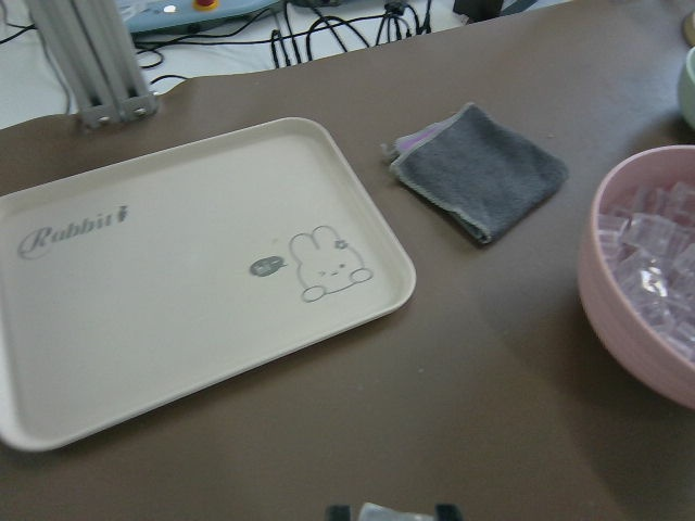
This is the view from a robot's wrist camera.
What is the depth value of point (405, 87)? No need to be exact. around 52 cm
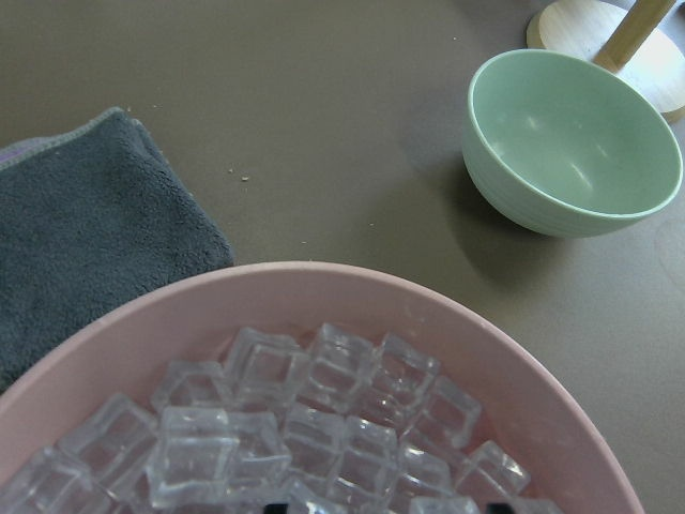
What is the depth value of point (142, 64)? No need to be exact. around 33 cm
